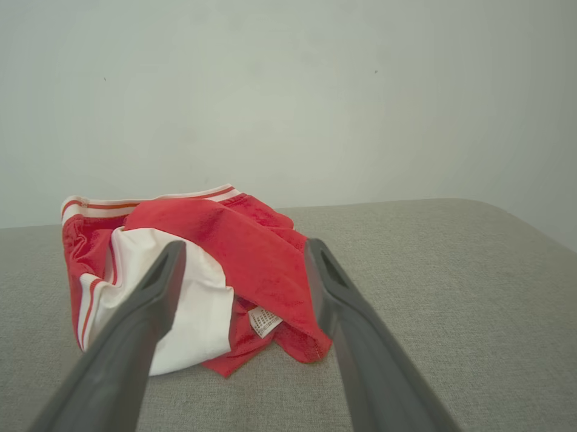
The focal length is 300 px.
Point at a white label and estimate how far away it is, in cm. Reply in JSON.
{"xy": [264, 321], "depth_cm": 22.2}
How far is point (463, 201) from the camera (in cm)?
47.0
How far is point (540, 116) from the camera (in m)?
0.565
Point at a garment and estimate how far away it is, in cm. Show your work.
Location: (243, 239)
Edge pixels: (189, 194), (202, 361)
Size in pixels = √((202 - 189)² + (361 - 194)²) = 168 px
Physical size ≈ 12.4 cm
Distance = focal length · physical size / size in pixels = 300 · 12.4 / 168 = 22.1 cm
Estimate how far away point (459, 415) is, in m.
0.176
